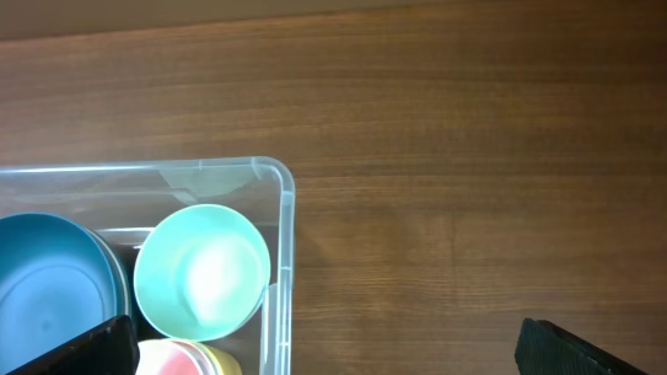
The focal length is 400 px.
(1) Is the surface at (x=33, y=133) more distant from the camera than 1000 mm?
(A) Yes
(B) No
Solution: B
(2) Pick the nearer of the surface at (x=229, y=373) and the surface at (x=441, y=228).
(A) the surface at (x=229, y=373)
(B) the surface at (x=441, y=228)
Solution: A
(3) the surface at (x=571, y=346) vs the surface at (x=192, y=128), which is further away
(A) the surface at (x=571, y=346)
(B) the surface at (x=192, y=128)
Solution: B
(4) Say the depth of the surface at (x=663, y=365).
(A) 97 mm
(B) 360 mm
(C) 187 mm
Solution: B
(5) Tell me if the surface at (x=546, y=146) is beyond 720 mm from the camera.
(A) Yes
(B) No
Solution: B
